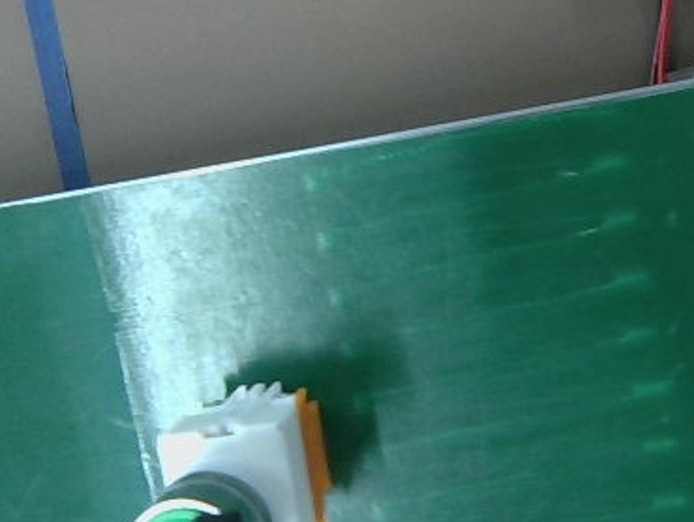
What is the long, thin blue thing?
A strip of blue tape

Report the depth value at the button at <256, 474>. Answer in a sentence.
The camera sees the button at <256, 474> at a depth of 22.0 cm.

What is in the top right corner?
It is a thin red wire or cable.

depth of the spot at pixel <520, 337>
Answer in a sentence.
The depth of the spot at pixel <520, 337> is 22.4 cm.

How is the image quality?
Slightly blurry, with glare

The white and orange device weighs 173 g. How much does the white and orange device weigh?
The white and orange device weighs 173 g.

